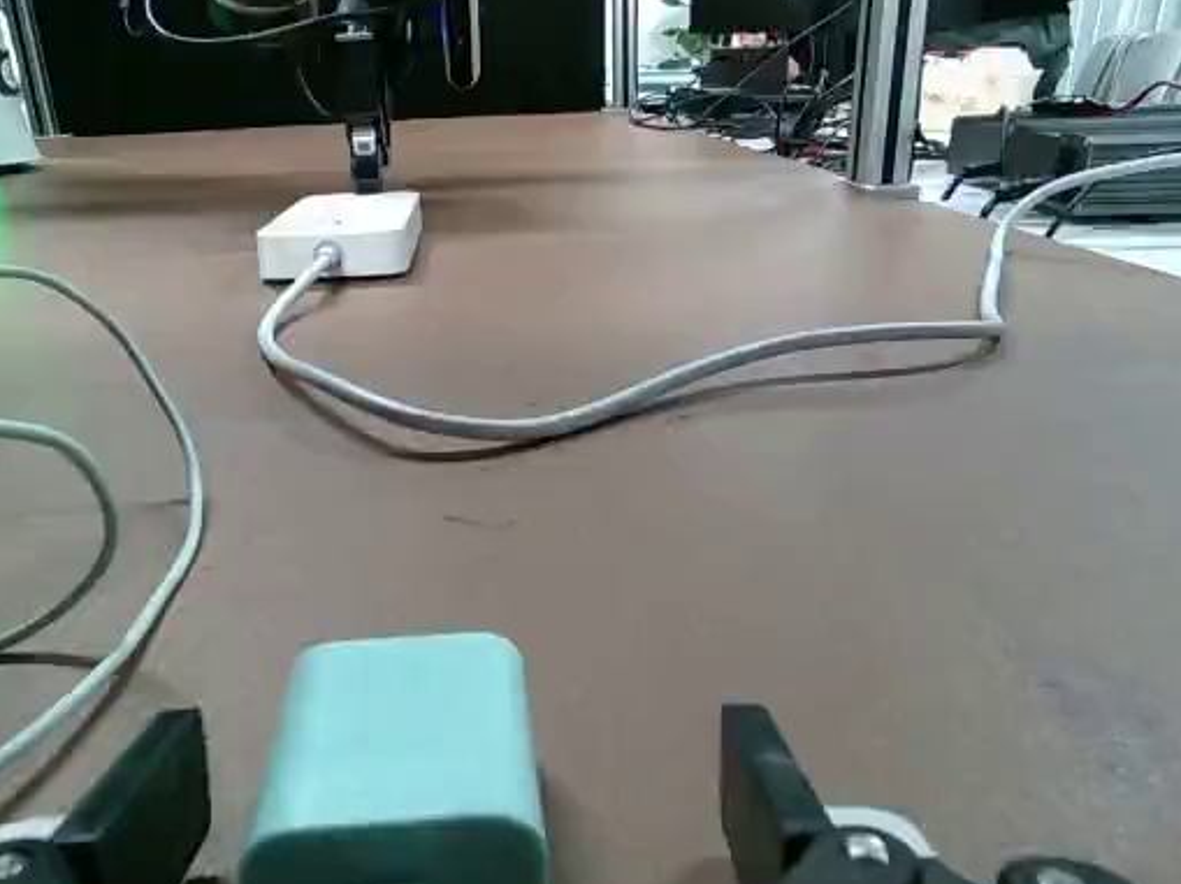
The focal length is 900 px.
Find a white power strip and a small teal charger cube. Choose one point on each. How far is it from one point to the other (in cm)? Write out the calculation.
White power strip: at (374, 228), depth ≈ 52.1 cm
Small teal charger cube: at (402, 778), depth ≈ 12.6 cm
Gap across the image ≈ 16.8 cm
Depth gap = 52.1 − 12.6 = 39.5 cm
Total distance = √(gap across the image² + depth gap²) = √(16.8² + 39.5²) = 42.9 cm
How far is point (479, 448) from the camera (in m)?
0.297
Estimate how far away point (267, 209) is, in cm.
79.3
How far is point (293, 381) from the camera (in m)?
0.365
